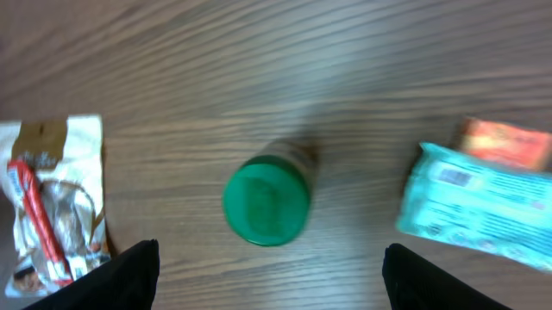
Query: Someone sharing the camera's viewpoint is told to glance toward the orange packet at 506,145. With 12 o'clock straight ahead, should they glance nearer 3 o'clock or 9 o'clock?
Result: 3 o'clock
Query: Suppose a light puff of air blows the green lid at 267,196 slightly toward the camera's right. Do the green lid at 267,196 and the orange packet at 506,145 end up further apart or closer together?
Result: closer together
